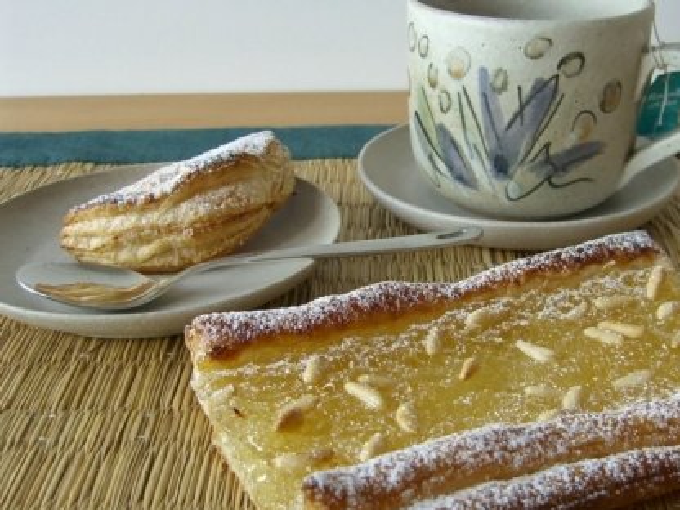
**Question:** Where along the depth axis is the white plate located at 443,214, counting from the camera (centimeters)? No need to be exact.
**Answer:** Its depth is about 58 centimeters.

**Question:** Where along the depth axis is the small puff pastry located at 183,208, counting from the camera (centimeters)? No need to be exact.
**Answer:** Its depth is about 54 centimeters.

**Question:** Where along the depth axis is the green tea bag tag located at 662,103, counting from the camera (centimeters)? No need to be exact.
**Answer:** Its depth is about 61 centimeters.

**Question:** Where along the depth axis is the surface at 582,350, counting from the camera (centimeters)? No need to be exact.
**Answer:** Its depth is about 48 centimeters.

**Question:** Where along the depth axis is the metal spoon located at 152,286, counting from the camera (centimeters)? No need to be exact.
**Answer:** Its depth is about 52 centimeters.

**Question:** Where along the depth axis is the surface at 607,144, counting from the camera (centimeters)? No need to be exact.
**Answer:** Its depth is about 57 centimeters.

